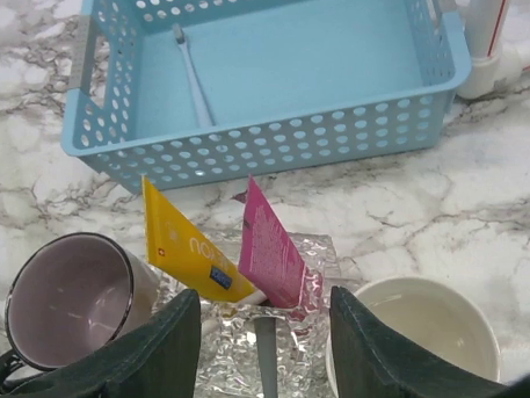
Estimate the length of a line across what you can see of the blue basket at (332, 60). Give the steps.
Real size ~ 29.8 cm
Edge pixels: (71, 76), (466, 76)
Apparent size = 466 - 71 = 395 px
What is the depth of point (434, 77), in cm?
34.7
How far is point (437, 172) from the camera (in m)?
0.358
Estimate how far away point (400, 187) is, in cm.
36.1
